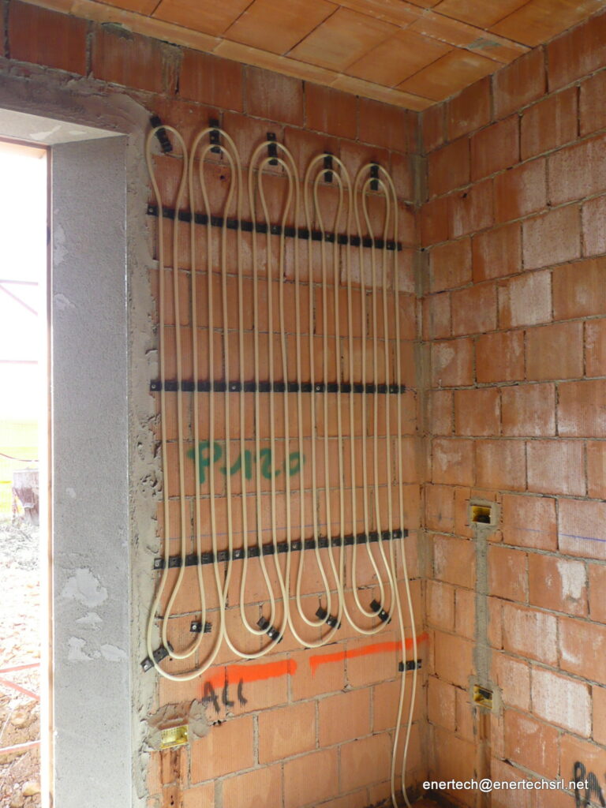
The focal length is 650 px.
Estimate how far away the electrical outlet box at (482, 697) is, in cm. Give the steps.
Opposite edges: (474, 685), (491, 709)
True span ≈ 11.6 cm
Span in the image = sqrt((491 - 474)^2 + (709 - 685)^2) = 29 px
Distance from the camera = focal length * true span / span in the image = 650 * 11.6 / 29 = 260.0 cm
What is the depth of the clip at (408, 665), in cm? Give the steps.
Opposite edges: (398, 667), (421, 664)
True span ≈ 9.9 cm
Span in the image = sqrt((421 - 398)^2 + (667 - 664)^2) = 23 px
Distance from the camera = focal length * true span / span in the image = 650 * 9.9 / 23 = 279.8 cm
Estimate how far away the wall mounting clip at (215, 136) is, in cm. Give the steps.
Opposite edges: (214, 117), (215, 153)
True span ≈ 13.5 cm
Span in the image = sqrt((215 - 214)^2 + (153 - 117)^2) = 36 px
Distance from the camera = focal length * true span / span in the image = 650 * 13.5 / 36 = 243.8 cm
